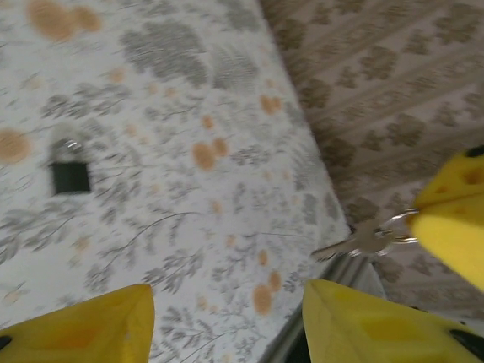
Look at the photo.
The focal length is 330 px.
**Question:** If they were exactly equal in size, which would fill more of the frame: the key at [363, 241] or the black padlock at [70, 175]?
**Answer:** the key

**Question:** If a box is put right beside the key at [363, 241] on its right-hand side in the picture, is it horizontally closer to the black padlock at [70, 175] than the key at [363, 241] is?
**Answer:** no

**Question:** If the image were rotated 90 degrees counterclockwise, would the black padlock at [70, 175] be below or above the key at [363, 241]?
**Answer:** below

